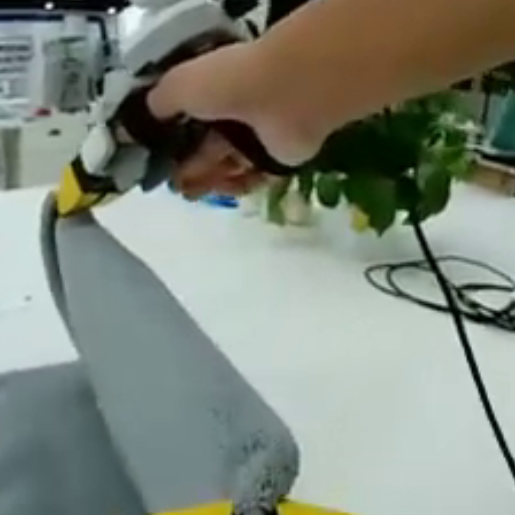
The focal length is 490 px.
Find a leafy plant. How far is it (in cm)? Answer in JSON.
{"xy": [389, 164], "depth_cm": 72.6}
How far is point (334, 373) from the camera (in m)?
0.475
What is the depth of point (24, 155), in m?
2.410
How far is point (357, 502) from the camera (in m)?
0.316
